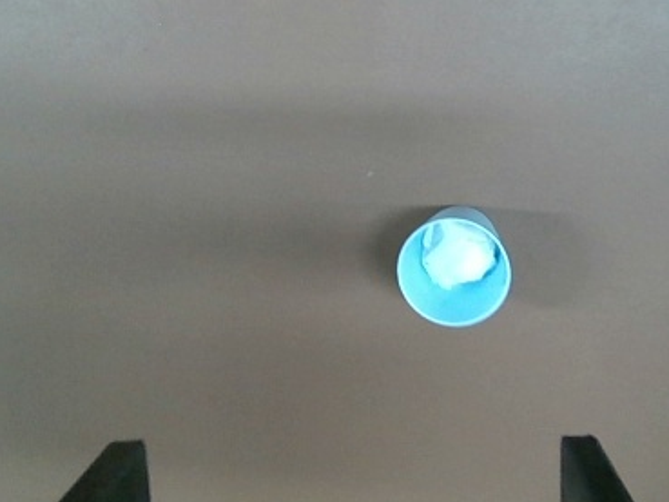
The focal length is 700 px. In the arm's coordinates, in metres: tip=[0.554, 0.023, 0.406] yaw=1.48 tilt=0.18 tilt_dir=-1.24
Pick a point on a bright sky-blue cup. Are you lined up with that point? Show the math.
Bright sky-blue cup: at (465, 305)
Spot straight below the gripper: (467, 172)
Offset right in the picture ~ 0.001 m
Offset up in the picture ~ -0.090 m
Picture right, in the arm's axes = (cos(yaw), sin(yaw)) = (cos(1.48), sin(1.48)) = (0.091, 0.996)
Picture up, in the arm's axes = (-sin(yaw), cos(yaw)) = (-0.996, 0.091)
Move = offset right * picture right + offset up * picture up = 0.001 * (0.091, 0.996) + (-0.090) * (-0.996, 0.091) = (0.090, -0.007) m
Target = tip + move = (0.554, 0.023) + (0.090, -0.007) = (0.644, 0.016) m
Length of the move = sqrt(0.090**2 + (-0.007)**2) = 0.090 m
Lined up (within 0.02 m)? 0.090 >= 0.02, so no
